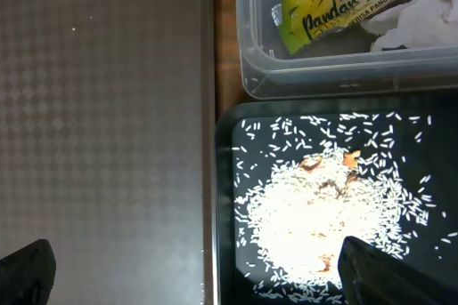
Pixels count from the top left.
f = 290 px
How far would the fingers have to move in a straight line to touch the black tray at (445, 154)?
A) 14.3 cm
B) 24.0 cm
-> B)
